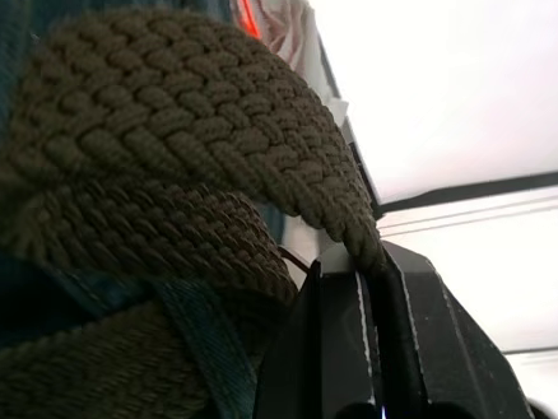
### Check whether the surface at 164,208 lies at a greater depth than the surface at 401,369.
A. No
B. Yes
B

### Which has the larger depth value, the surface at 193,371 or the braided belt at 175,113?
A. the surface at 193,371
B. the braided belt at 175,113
A

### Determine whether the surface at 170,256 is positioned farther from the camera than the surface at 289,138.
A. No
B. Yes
B

